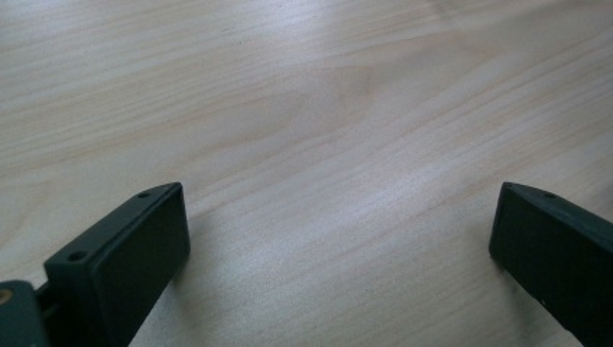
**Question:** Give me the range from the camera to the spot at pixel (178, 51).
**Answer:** The spot at pixel (178, 51) sits about 13.6 cm away.

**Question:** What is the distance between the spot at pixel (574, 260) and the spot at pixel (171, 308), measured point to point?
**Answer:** Roughly 9.9 cm.

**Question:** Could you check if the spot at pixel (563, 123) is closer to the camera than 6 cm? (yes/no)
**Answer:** no

